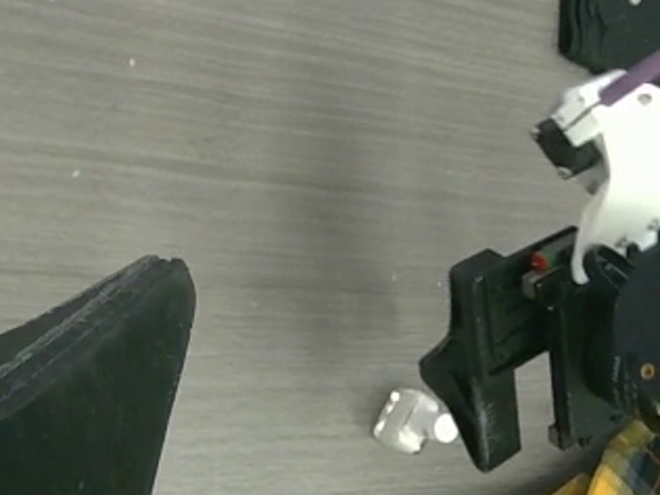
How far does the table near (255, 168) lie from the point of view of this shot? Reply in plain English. Approximately 51.2 centimeters.
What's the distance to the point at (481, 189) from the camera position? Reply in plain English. About 57.2 centimeters from the camera.
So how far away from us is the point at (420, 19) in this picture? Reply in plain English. Roughly 56.5 centimeters from the viewpoint.
